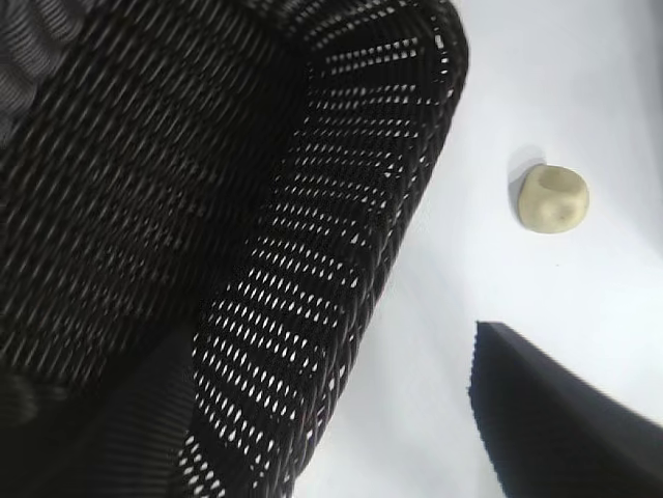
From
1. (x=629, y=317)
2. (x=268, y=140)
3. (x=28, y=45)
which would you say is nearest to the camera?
(x=28, y=45)

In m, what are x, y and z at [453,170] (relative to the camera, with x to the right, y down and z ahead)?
(0.082, -0.046, 0.383)

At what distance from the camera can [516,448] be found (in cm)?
10.5

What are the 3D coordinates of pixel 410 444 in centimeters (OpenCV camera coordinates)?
(5.2, 15.0, 38.6)

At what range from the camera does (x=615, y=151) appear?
503 millimetres

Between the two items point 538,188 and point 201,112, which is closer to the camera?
point 201,112

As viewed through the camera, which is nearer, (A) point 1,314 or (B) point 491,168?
(A) point 1,314

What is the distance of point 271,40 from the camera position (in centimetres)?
29.0

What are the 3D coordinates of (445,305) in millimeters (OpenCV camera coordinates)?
(79, 52, 393)

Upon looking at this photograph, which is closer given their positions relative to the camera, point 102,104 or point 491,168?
point 102,104

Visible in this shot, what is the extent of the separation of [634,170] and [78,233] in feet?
1.640

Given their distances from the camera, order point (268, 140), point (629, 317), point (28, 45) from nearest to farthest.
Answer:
1. point (28, 45)
2. point (268, 140)
3. point (629, 317)

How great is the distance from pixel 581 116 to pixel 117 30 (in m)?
0.382

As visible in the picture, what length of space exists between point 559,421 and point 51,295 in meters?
0.223

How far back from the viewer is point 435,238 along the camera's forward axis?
38.0 centimetres

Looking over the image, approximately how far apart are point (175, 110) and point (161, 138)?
0.052 ft

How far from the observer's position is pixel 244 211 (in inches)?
11.31

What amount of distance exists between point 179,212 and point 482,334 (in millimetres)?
186

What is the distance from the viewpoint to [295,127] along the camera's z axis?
30.2 cm

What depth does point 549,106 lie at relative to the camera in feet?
1.443

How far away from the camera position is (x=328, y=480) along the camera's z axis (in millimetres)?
347

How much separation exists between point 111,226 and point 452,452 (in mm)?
304

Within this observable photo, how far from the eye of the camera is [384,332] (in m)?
0.362
